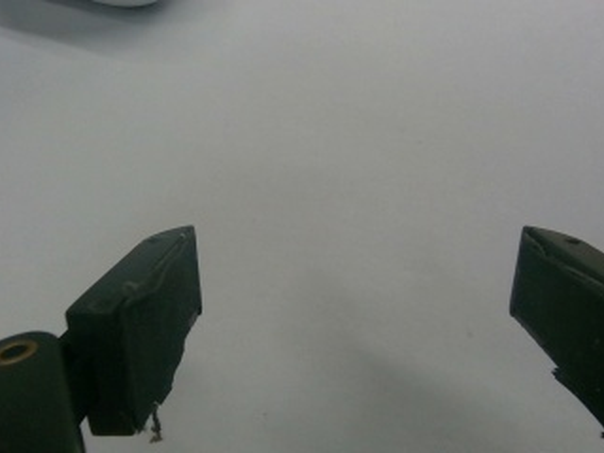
Can you tell how far the spot at pixel column 593, row 357 is from the camera?
A) 2.3 centimetres
B) 7.0 centimetres
C) 4.0 centimetres
D) 12.2 centimetres
B

Pick the nearer of the spot at pixel column 155, row 34 and the spot at pixel column 440, row 146.
A) the spot at pixel column 440, row 146
B) the spot at pixel column 155, row 34
A

Check: the spot at pixel column 151, row 350 nearer than 5 centimetres to camera?
A) Yes
B) No
B

Has the spot at pixel column 363, row 335 got more than 7 centimetres of space between it and the camera?
A) Yes
B) No
A

Find the distance between the spot at pixel column 593, row 97 and the camera.
A) 23.0 centimetres
B) 47.6 centimetres
C) 98.3 centimetres
A

Say the depth of the spot at pixel column 223, row 163.
A) 38.3 centimetres
B) 18.5 centimetres
B

How far is the spot at pixel column 223, row 163 away from the spot at pixel column 151, row 350?
A) 22.0 centimetres
B) 6.7 centimetres
C) 3.7 centimetres
D) 12.2 centimetres
D

Please determine how far apart the spot at pixel column 155, row 34 and the spot at pixel column 363, row 335 are.
A) 20.2 centimetres
B) 5.7 centimetres
C) 10.7 centimetres
D) 38.1 centimetres
A

